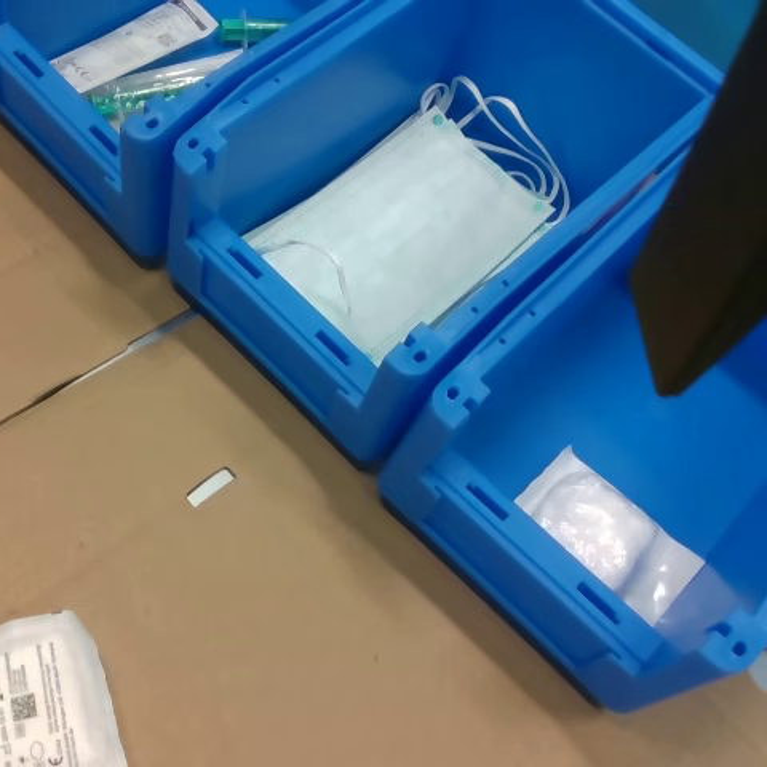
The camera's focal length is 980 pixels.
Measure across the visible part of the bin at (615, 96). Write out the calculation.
Physical size: about 15.8 cm
Edge pixels: (303, 41), (545, 276)
Apparent size = sqrt((545 - 303)^2 + (276 - 41)^2) = 337 px
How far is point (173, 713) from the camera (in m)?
0.399
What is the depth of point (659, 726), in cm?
45.0
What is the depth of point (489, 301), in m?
0.405
